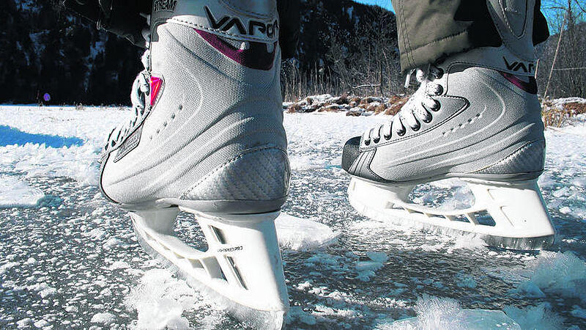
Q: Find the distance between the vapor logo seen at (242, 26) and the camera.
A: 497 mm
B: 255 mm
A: A
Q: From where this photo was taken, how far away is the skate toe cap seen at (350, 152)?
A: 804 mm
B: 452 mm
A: A
